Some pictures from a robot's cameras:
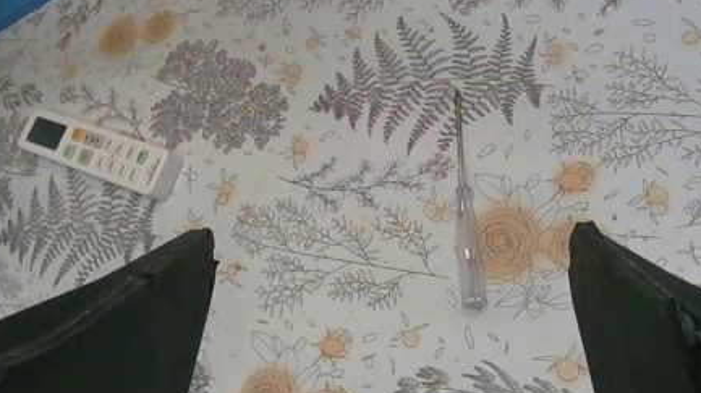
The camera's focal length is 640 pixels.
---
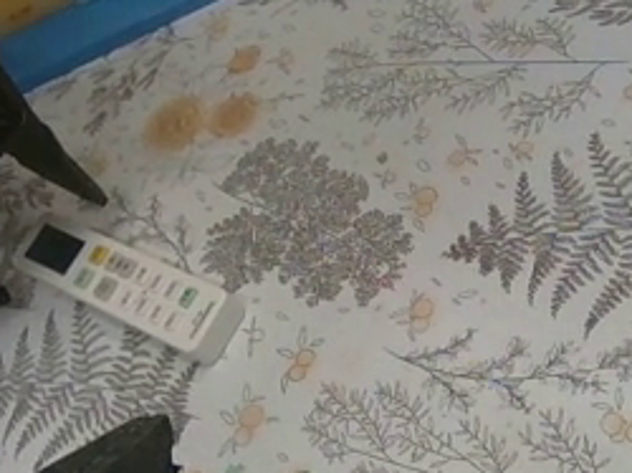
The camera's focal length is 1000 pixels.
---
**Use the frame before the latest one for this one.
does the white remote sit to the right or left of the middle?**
Left.

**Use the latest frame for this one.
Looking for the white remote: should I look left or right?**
Left.

